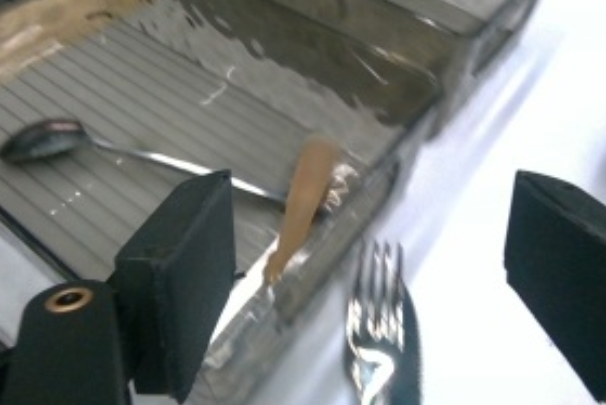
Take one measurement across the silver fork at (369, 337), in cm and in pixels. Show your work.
Real span ≈ 2.6 cm
Edge pixels: (347, 337), (403, 337)
Apparent span = 403 − 347 = 56 px
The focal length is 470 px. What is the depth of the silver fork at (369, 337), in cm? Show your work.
Distance = focal length × real span / apparent span = 470 × 2.6 / 56 = 21.8 cm
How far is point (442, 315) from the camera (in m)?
0.222
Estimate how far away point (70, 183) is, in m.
0.248
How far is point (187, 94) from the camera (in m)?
0.291
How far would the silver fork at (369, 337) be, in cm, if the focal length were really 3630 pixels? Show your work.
Distance = focal length × real span / apparent span = 3630 × 2.6 / 56 = 168.5 cm
